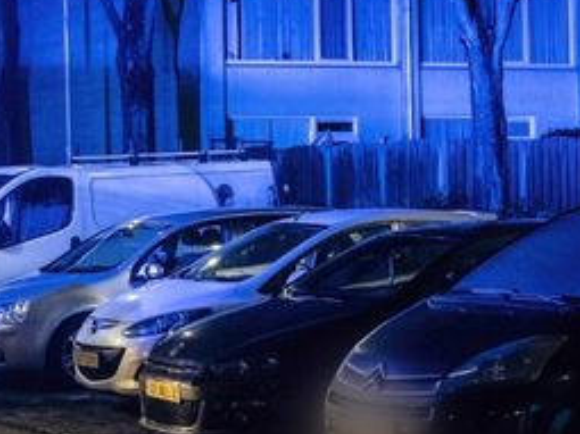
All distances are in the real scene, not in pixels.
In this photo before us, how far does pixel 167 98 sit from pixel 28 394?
70.5 feet

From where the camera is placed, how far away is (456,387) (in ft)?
29.4

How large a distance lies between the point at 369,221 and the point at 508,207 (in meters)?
15.5

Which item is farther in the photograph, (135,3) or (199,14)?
(199,14)

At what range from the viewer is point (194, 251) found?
53.2 feet

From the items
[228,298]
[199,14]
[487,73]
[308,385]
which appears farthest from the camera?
[199,14]

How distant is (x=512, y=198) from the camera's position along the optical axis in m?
30.2

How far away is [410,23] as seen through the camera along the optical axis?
125 feet

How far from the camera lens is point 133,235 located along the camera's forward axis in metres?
16.5

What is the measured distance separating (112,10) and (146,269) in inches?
607

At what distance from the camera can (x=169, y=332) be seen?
12.4 m

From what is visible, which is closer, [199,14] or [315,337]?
[315,337]

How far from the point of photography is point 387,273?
11891mm

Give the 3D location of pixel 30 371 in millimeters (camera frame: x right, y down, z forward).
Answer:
(-2329, 1389, 15561)

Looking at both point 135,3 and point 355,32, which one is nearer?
point 135,3

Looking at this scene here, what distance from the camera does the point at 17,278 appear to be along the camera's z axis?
57.2 ft

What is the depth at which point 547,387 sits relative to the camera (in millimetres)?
8875

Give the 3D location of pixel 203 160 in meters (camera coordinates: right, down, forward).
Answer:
(-1.13, -0.75, 22.68)

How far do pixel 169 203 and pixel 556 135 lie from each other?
48.0 ft

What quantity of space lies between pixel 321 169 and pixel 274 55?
5104mm

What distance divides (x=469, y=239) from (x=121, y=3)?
83.0 ft

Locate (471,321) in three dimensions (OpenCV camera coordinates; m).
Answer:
(0.99, 0.57, 9.43)

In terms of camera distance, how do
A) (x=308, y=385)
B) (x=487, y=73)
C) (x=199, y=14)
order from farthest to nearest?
(x=199, y=14), (x=487, y=73), (x=308, y=385)
